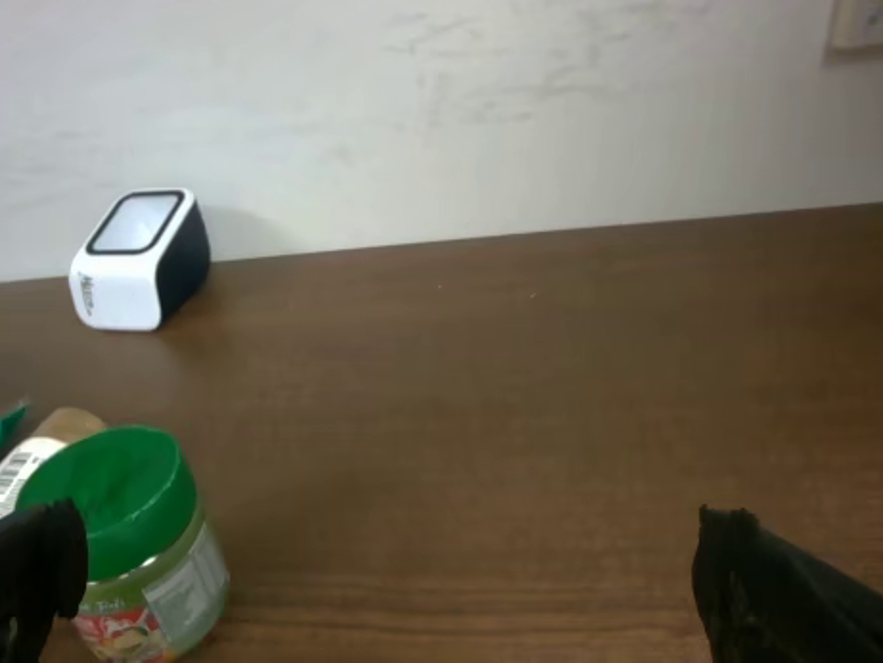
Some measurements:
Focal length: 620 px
Question: What planar move lines the claw up with the jar at (158, 573), no forward motion?
A: left by 8.4 cm, then up by 12.1 cm B: left by 8.4 cm, then down by 12.1 cm C: right by 8.4 cm, then up by 12.1 cm D: right by 8.4 cm, then down by 12.1 cm
Answer: B

Question: sideways move needed to align with the barcode at (4, 480)?
A: right by 19.1 cm B: left by 19.1 cm
Answer: B

